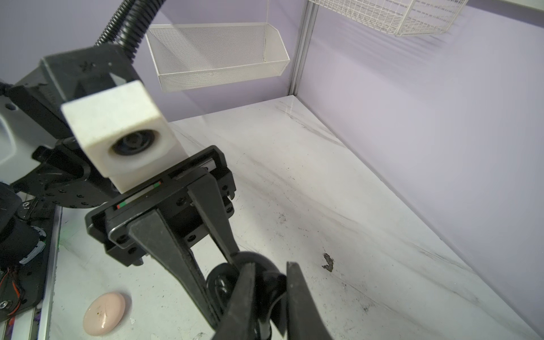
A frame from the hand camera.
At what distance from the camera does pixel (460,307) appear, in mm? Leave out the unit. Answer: 357
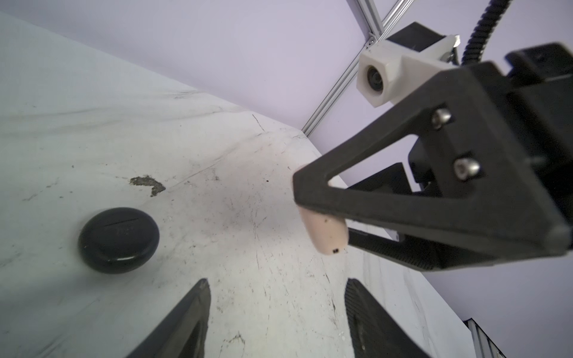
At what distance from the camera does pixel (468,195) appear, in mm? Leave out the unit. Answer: 68
